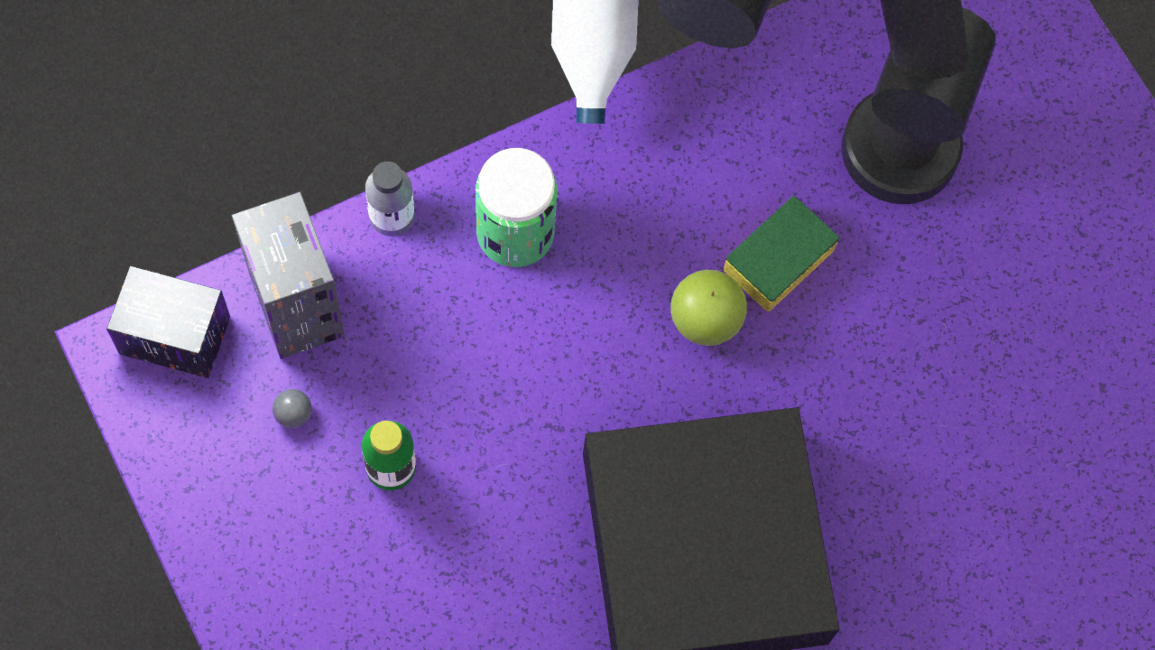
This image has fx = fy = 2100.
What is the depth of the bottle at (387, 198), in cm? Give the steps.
Actual size ≈ 4.6 cm
Opposite edges: (367, 201), (412, 196)
Size in the image = sqrt((412 - 367)^2 + (201 - 196)^2) = 45 px
Distance from the camera = focal length * actual size / size in the image = 2100 * 4.6 / 45 = 214.7 cm
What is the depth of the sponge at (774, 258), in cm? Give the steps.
Actual size ≈ 11.0 cm
Opposite edges: (743, 288), (818, 217)
Size in the image = sqrt((818 - 743)^2 + (288 - 217)^2) = 103 px
Distance from the camera = focal length * actual size / size in the image = 2100 * 11.0 / 103 = 224.3 cm
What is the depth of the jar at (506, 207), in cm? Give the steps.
Actual size ≈ 7.8 cm
Opposite edges: (476, 207), (555, 207)
Size in the image = 555 - 476 = 79 px
Distance from the camera = focal length * actual size / size in the image = 2100 * 7.8 / 79 = 207.3 cm
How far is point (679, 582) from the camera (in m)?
2.018
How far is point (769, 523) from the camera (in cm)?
204.1
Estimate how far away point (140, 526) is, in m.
2.929
